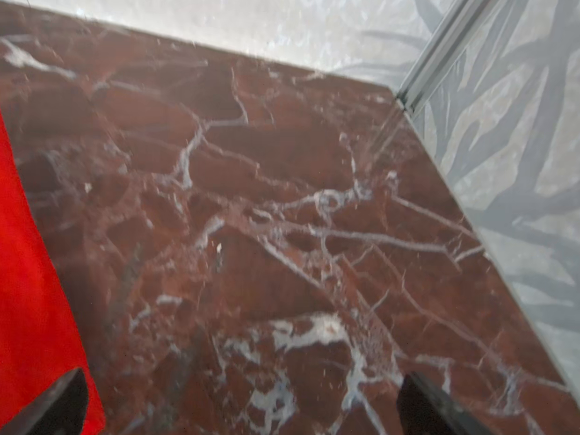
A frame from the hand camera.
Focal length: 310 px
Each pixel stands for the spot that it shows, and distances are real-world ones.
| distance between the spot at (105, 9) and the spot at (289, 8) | 232 mm |
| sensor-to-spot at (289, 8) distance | 402 mm |
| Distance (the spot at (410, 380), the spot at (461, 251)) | 240 mm |
